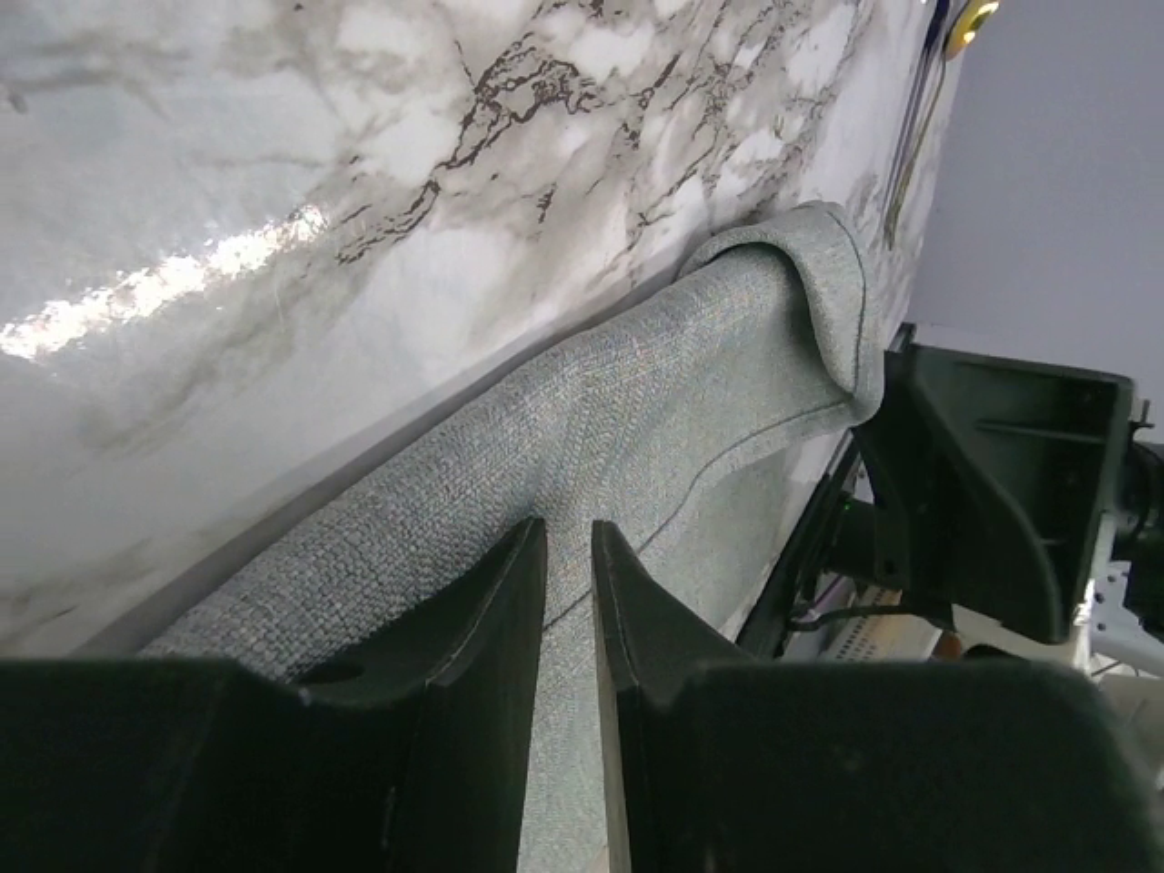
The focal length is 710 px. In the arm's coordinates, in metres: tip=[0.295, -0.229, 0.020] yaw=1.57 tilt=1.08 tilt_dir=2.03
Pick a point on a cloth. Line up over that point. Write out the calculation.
Cloth: at (657, 422)
Spot straight below the gripper: (550, 532)
Offset right in the image ≈ 0.043 m
Offset up in the image ≈ 0.008 m
Image right, in the arm's axes = (cos(yaw), sin(yaw)) = (cos(1.57), sin(1.57)) = (0.001, 1.000)
Image up, in the arm's axes = (-sin(yaw), cos(yaw)) = (-1.000, 0.001)
Move = offset right * image right + offset up * image up = 0.043 * (0.001, 1.000) + 0.008 * (-1.000, 0.001) = (-0.008, 0.043) m
New position = tip + move = (0.295, -0.229) + (-0.008, 0.043) = (0.287, -0.186) m
Length of the move = sqrt((-0.008)^2 + 0.043^2) = 0.044 m
Lined up before the move (within 0.02 m)? 0.044 >= 0.02, so no
